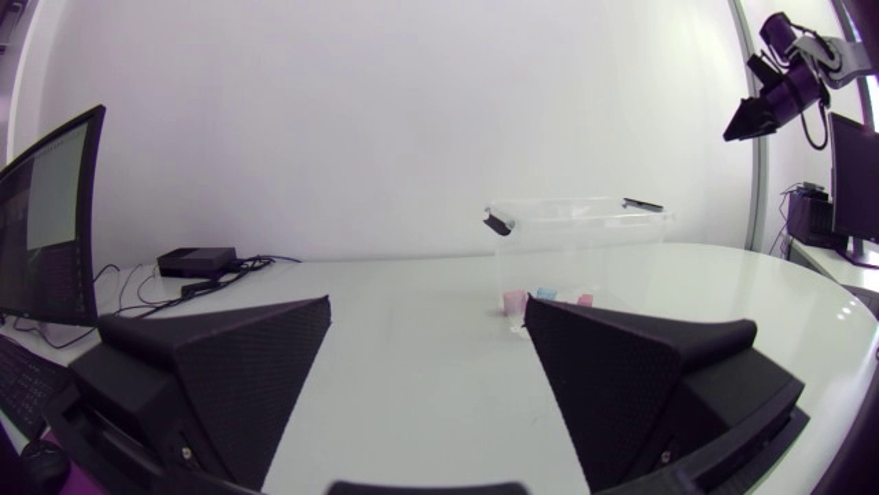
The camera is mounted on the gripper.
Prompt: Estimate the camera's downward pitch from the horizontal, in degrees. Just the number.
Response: 16

